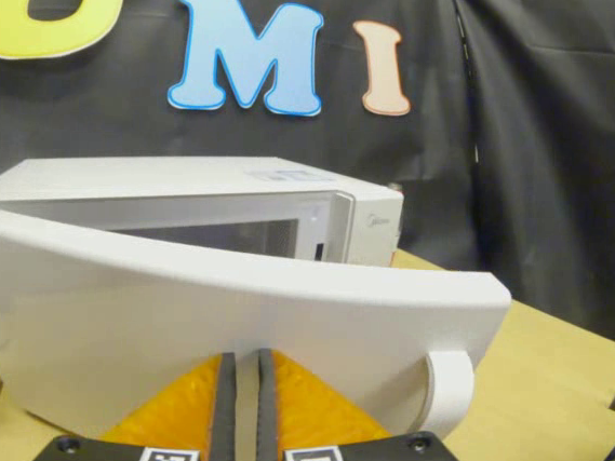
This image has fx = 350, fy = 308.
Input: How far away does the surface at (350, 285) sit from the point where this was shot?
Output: About 15.0 centimetres.
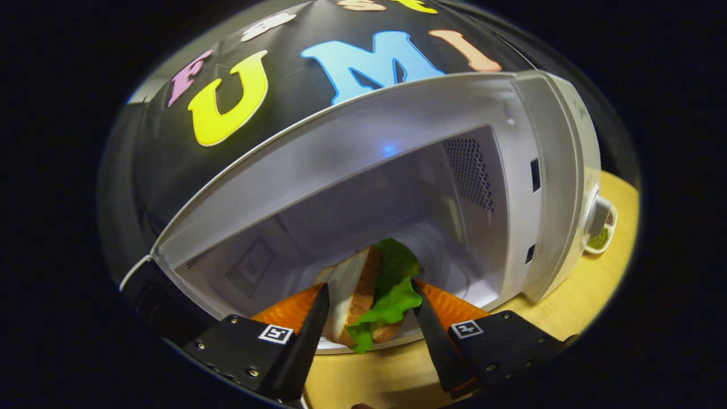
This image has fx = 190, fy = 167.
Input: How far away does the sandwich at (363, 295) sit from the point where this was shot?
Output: About 11.3 centimetres.
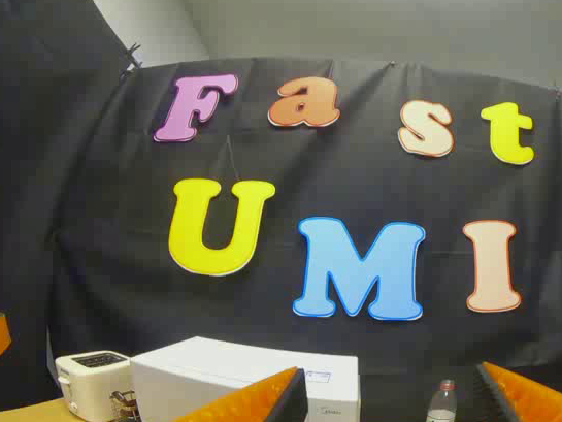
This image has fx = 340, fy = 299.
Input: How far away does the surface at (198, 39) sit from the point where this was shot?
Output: About 241.3 centimetres.
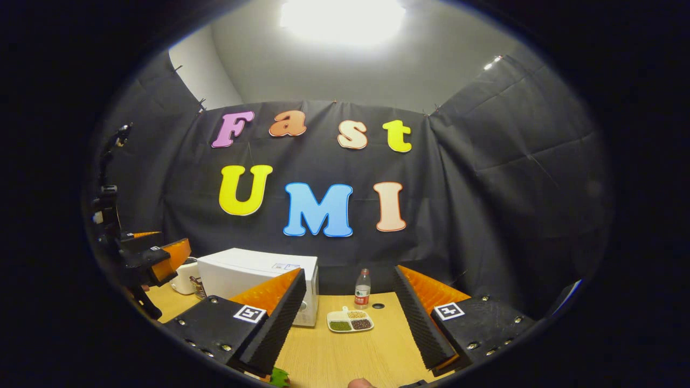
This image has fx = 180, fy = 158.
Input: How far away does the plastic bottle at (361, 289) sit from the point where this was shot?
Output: About 58.8 centimetres.
